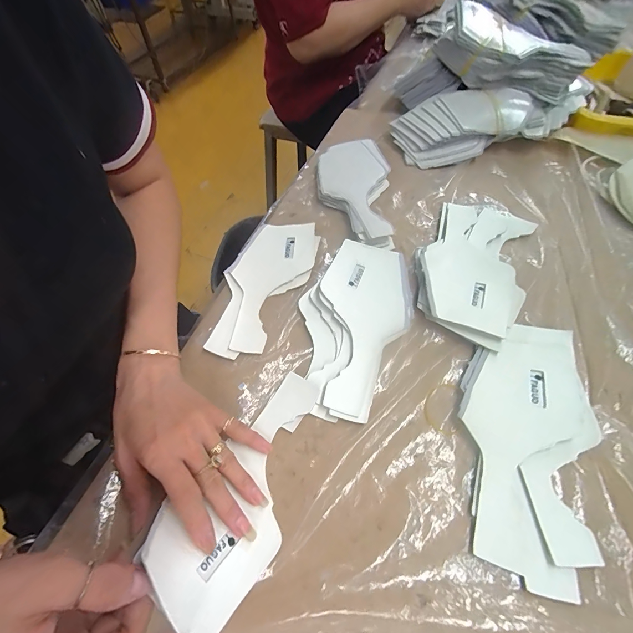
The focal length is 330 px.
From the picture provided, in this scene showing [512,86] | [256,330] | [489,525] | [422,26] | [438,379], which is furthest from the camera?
[422,26]

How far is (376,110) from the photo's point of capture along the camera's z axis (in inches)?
23.02

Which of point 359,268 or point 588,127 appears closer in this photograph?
point 359,268

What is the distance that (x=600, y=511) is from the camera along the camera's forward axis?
255mm

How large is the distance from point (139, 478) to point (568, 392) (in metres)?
0.370

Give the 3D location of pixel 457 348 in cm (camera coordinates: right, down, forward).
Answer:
(14.3, 3.3, 33.6)

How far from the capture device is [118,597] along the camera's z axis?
18.8cm

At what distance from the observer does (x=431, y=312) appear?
0.338 metres

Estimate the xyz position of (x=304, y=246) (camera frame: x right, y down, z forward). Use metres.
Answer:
(-0.016, -0.088, 0.412)

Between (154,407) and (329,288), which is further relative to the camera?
(329,288)

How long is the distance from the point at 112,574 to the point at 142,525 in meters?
0.064

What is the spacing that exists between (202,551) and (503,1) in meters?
0.765

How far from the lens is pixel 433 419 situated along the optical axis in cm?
29.8

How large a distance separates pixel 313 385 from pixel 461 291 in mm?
184

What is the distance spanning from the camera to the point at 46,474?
28.9cm

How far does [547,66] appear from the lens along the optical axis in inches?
17.39

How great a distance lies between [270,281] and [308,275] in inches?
1.77

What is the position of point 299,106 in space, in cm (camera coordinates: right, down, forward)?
(-4.2, -50.8, 79.4)

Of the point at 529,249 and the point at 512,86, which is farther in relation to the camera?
the point at 512,86

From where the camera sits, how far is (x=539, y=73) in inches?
17.70

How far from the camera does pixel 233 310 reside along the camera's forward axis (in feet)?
1.195

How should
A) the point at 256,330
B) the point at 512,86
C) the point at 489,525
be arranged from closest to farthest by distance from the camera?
1. the point at 489,525
2. the point at 256,330
3. the point at 512,86

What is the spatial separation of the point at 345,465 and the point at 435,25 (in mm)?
885
